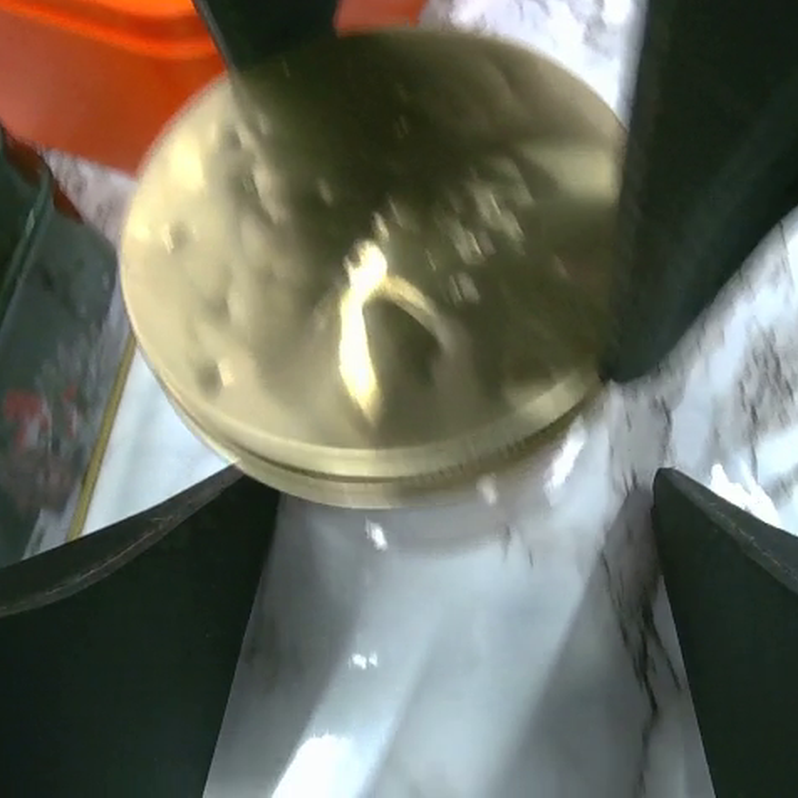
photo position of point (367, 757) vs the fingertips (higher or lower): lower
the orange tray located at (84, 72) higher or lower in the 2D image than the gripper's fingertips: higher
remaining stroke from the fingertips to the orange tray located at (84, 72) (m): 0.069
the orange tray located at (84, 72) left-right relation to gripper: left
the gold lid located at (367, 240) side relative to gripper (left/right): left
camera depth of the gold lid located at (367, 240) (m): 0.097
